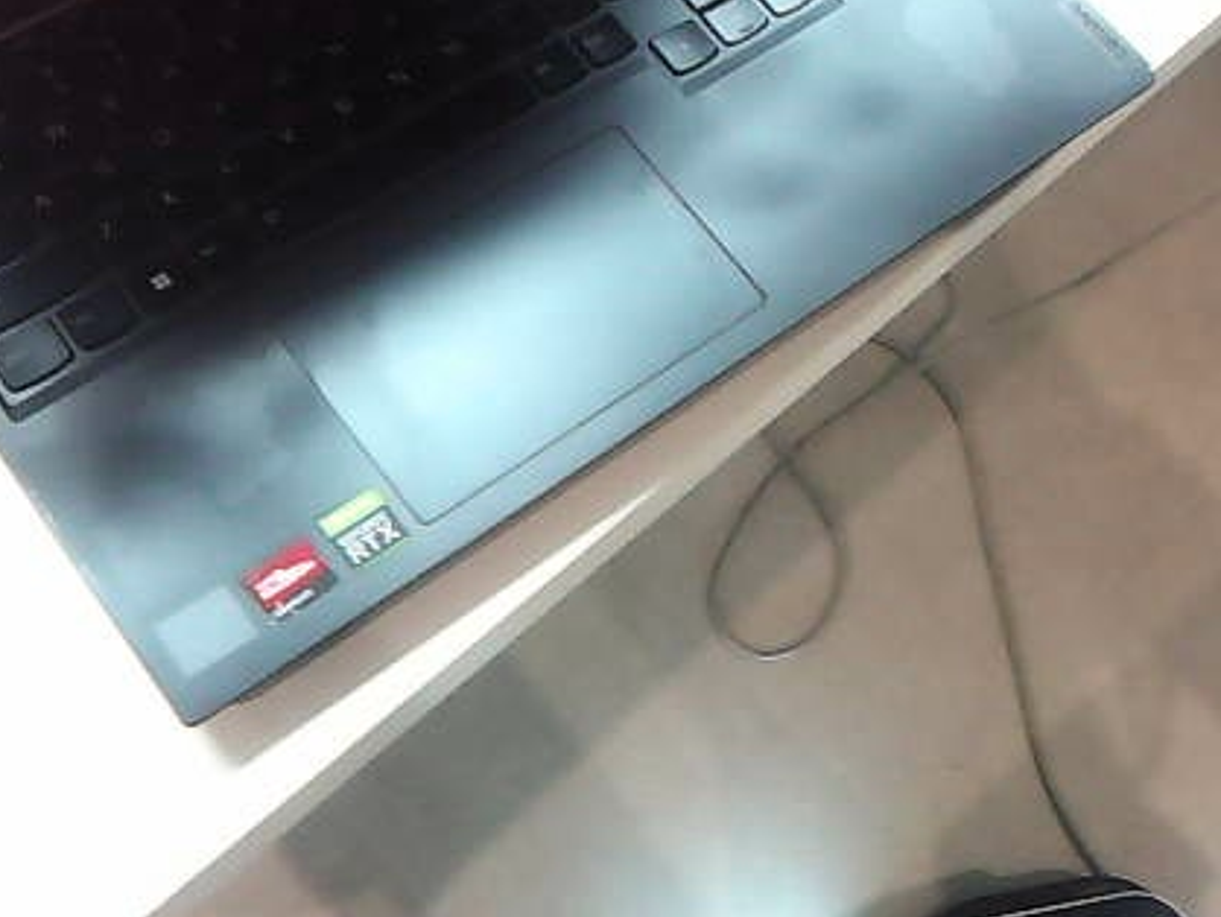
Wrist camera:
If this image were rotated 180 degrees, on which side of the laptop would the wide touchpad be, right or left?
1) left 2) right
1) left
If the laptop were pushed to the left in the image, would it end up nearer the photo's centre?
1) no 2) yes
1) no
